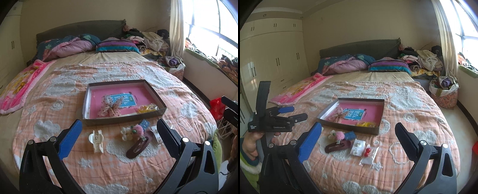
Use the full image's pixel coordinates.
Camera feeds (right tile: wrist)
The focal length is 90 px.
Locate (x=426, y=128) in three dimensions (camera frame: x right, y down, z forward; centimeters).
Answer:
(29.2, 13.2, 29.5)

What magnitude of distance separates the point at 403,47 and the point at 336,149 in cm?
217.2

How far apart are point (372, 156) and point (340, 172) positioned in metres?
0.118

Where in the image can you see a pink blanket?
(299,91)

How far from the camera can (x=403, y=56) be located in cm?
151.1

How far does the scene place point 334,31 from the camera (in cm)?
204.6

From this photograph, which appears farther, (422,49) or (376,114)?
(422,49)

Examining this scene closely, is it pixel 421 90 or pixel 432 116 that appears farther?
pixel 421 90

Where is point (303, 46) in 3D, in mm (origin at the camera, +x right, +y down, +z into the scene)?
(-1882, -1737, 2331)

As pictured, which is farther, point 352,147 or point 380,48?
point 380,48

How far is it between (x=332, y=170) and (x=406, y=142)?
271 mm

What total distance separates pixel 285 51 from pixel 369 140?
2.946 meters

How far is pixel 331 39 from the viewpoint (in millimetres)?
2170

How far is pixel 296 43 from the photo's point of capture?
2.039 m

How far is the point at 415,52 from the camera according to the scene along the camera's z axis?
147.9 cm

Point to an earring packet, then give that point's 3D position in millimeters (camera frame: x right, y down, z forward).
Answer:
(357,147), at (-2, 174, 285)

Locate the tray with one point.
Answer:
(381, 113)

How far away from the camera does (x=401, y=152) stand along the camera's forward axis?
9.58 inches

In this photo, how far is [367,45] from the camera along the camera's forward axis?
75.95 inches

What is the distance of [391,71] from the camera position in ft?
4.073

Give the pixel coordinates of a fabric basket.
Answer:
(445, 92)

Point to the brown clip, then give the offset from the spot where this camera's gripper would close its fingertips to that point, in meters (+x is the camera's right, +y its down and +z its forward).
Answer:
(337, 147), offset (-0.075, 0.140, 0.158)
